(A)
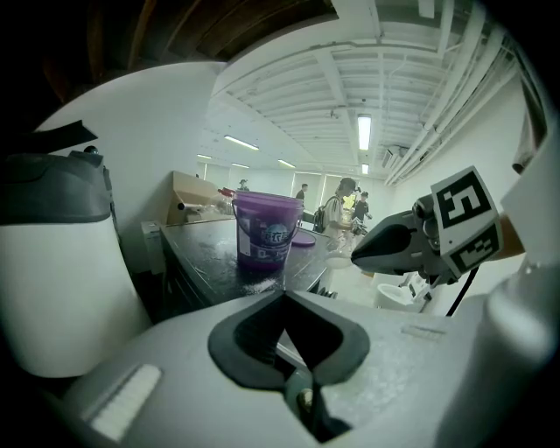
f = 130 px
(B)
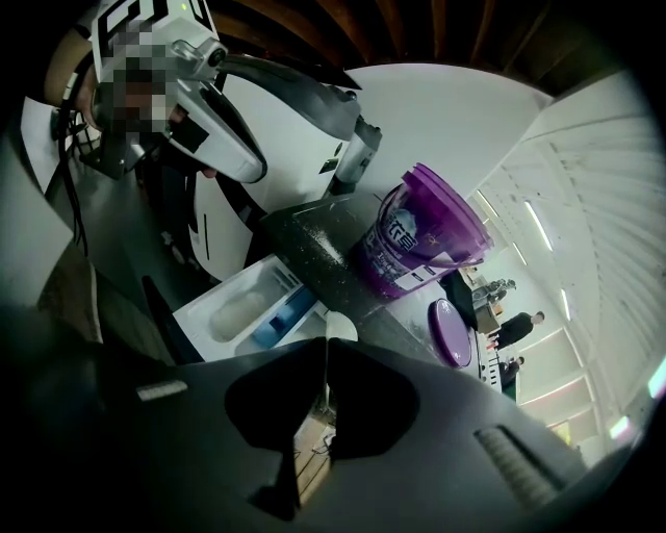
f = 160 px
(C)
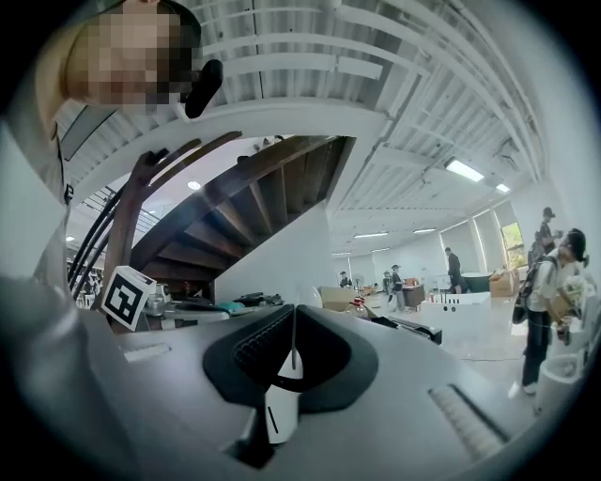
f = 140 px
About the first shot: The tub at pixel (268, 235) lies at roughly 10.3 in from the camera.
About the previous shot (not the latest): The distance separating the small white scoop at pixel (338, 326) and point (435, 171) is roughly 59.5 in.
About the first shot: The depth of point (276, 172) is 183.3 in.
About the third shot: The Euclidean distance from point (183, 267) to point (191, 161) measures 42.0 in.
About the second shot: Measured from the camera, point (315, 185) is 20.6 in away.
